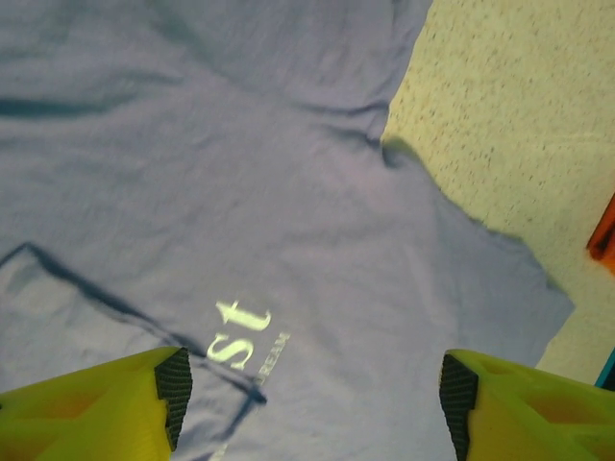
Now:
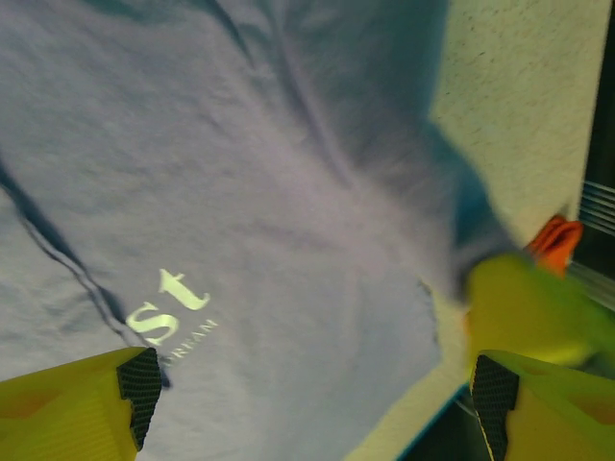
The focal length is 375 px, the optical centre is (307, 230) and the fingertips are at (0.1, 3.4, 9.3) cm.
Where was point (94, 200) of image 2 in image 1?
[137, 267]
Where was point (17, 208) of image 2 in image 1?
[82, 292]
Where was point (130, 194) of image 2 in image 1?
[162, 252]
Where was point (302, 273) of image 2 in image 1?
[354, 265]
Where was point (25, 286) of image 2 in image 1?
[115, 349]
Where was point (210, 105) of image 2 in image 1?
[195, 153]
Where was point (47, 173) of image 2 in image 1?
[94, 259]
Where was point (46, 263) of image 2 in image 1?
[121, 327]
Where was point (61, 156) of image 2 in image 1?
[99, 242]
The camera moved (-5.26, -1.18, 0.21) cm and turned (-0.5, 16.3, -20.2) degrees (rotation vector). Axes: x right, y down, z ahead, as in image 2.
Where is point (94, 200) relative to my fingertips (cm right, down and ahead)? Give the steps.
In image 1: (137, 267)
Lens distortion: small
With the camera's turn undone = (137, 267) rotated by (0.5, -16.3, 20.2) degrees = (-16, 176)
Disparity in x = -16 − 94 = -110 px
Pixels from centre = -16 − 307 = -323 px
Depth = (focal length × move right − pixels from centre × move ahead) / disparity = (375 × (-5.26) − (-323) × 0.21) / (-110) = (-1972.5 − (-67.83)) / (-110) = -1904.67 / (-110) = 17.3 cm
Right of the camera = (x − centre x) × depth / focal length = (94 − 307) × 17.3 / 375 = -9.8 cm
Down from the camera = (y − centre y) × depth / focal length = (200 − 230) × 17.3 / 375 = -1.4 cm
From the fingertips = (right, down, depth) − fingertips = (-9.8, -1.4, 17.3) − (0.1, 3.4, 9.3) = (-9.9, -4.8, 8.0) cm
Would the fingertips close on that exact spot? no
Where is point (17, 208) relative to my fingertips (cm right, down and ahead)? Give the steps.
In image 1: (82, 292)
Lens distortion: small
With the camera's turn undone = (82, 292) rotated by (0.5, -16.3, 20.2) degrees = (-107, 179)
Disparity in x = -107 − 17 = -124 px
Pixels from centre = -107 − 307 = -414 px
Depth = (focal length × move right − pixels from centre × move ahead) / disparity = (375 × (-5.26) − (-414) × 0.21) / (-124) = (-1972.5 − (-86.94)) / (-124) = -1885.56 / (-124) = 15.2 cm
Right of the camera = (x − centre x) × depth / focal length = (17 − 307) × 15.2 / 375 = -11.8 cm
Down from the camera = (y − centre y) × depth / focal length = (208 − 230) × 15.2 / 375 = -0.9 cm
From the fingertips = (right, down, depth) − fingertips = (-11.8, -0.9, 15.2) − (0.1, 3.4, 9.3) = (-11.9, -4.3, 5.9) cm
Would the fingertips close on that exact spot? no
